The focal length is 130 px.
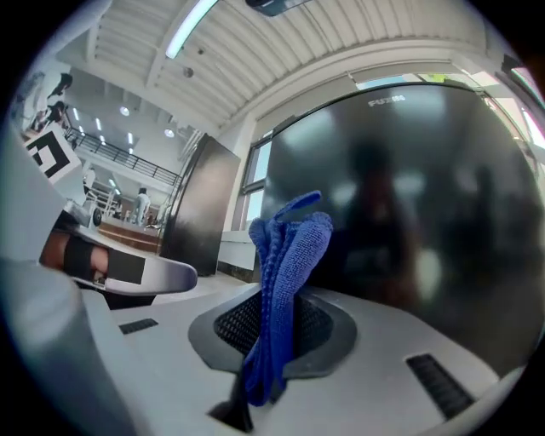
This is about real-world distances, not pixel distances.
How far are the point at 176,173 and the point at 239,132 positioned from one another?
6.381m

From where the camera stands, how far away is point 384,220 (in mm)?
88

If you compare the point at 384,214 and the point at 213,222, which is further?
the point at 213,222

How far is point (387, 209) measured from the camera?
88mm

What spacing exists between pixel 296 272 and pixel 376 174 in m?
0.113

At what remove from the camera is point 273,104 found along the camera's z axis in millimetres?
1783

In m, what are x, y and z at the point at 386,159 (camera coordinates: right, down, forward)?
(0.105, -0.057, 0.094)

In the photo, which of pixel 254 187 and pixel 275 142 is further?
pixel 254 187

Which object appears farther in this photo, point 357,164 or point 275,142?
point 275,142

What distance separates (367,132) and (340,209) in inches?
3.83

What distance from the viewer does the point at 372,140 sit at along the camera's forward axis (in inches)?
4.14

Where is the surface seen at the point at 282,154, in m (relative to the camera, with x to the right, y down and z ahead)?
(0.010, -0.104, 0.193)

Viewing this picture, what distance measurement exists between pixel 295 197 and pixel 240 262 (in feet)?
3.050

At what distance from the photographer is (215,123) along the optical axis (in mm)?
2455

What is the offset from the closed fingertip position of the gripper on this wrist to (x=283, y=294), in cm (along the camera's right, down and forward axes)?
(1.1, -0.8, -3.5)

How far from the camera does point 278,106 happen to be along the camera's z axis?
1783 mm

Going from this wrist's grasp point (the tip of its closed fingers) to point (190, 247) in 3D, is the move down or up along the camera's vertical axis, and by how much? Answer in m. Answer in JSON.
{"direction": "down", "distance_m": 0.138}

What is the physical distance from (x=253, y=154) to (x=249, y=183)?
0.539 metres

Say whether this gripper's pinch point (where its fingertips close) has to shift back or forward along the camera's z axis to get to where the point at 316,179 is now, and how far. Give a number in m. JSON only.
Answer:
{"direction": "forward", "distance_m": 0.034}

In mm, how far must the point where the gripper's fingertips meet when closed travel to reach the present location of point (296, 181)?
118

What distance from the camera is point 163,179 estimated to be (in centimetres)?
542.6

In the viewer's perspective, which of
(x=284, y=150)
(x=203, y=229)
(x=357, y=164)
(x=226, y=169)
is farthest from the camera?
(x=226, y=169)

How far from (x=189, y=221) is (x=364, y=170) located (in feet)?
3.111

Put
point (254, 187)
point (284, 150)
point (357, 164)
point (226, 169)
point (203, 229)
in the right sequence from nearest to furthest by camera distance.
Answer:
1. point (357, 164)
2. point (284, 150)
3. point (203, 229)
4. point (226, 169)
5. point (254, 187)

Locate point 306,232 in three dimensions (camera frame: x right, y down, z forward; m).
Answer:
(0.020, 0.008, 0.080)

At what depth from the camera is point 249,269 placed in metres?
0.883

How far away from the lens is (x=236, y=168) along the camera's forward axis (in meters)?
1.082
